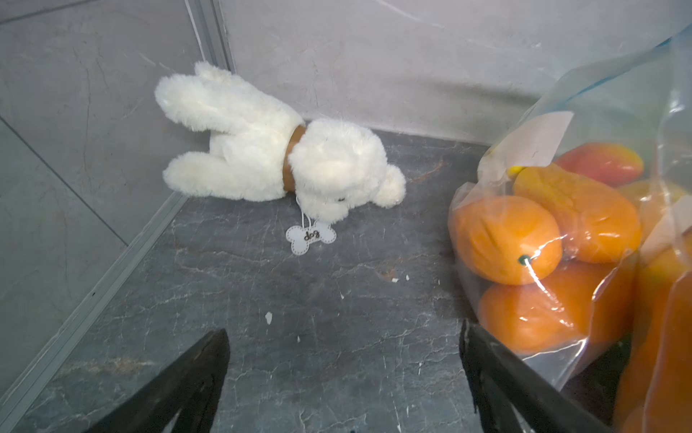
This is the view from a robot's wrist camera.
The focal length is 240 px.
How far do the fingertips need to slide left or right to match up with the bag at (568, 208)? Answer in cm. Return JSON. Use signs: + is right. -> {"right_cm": 17.1}
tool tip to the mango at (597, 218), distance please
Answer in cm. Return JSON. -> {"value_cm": 20.7}
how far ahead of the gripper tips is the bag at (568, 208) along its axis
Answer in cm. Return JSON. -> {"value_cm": 10.3}
